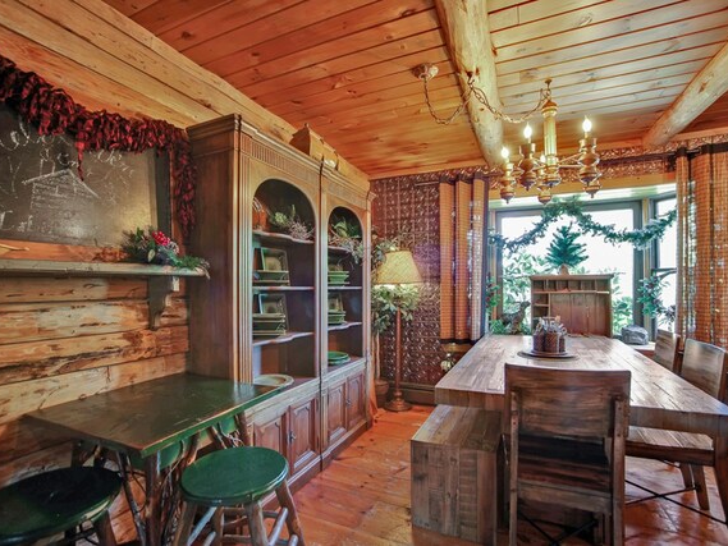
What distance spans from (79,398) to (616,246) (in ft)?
15.0

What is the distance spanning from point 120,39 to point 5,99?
0.72 metres

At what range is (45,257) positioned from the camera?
1.44 m

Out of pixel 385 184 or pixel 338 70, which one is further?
pixel 385 184

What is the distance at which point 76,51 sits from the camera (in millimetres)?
1613

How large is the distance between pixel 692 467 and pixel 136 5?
12.8 feet

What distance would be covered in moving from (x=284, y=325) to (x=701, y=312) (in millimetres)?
3396

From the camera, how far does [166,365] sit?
1.93 meters

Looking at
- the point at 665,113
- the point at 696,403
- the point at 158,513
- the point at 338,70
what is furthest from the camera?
the point at 665,113

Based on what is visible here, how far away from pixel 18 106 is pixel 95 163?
0.32 m

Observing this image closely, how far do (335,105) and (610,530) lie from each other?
2.87 meters

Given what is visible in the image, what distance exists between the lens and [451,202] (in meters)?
4.04

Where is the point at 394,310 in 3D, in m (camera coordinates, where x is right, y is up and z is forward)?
(0.32, -0.39, 3.91)

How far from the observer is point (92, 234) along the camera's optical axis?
1613mm

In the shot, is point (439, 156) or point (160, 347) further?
point (439, 156)

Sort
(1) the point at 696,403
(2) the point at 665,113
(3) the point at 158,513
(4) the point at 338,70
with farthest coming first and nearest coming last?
(2) the point at 665,113
(4) the point at 338,70
(1) the point at 696,403
(3) the point at 158,513

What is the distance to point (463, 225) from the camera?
3.94 metres

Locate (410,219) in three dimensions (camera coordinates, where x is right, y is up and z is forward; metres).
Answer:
(0.52, 0.61, 4.26)

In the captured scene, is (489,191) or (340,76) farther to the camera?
(489,191)

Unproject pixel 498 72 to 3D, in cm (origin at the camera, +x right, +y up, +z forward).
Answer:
(84, 126, 237)

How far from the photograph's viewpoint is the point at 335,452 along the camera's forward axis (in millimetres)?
2797

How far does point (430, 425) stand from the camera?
223 centimetres

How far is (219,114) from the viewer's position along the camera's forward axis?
2.39 m
